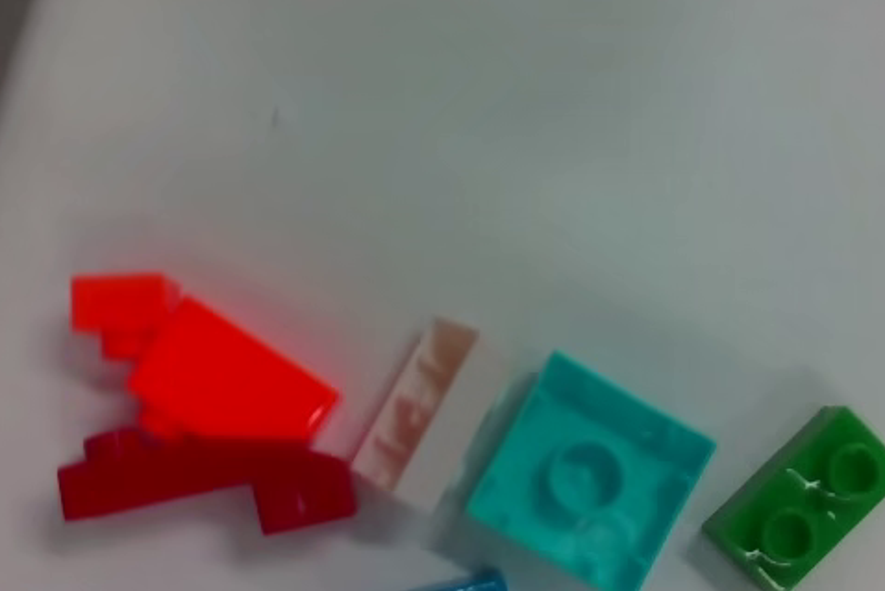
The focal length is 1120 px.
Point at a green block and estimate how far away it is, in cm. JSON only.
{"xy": [804, 501], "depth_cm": 19.3}
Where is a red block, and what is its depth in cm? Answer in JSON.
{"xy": [199, 378], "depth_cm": 18.9}
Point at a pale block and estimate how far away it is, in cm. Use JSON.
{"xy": [415, 408], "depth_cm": 19.6}
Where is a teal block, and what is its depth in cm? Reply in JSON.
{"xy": [587, 475], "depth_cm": 19.3}
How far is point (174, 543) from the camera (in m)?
0.20
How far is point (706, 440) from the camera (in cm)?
19.1
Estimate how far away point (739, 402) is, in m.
0.20
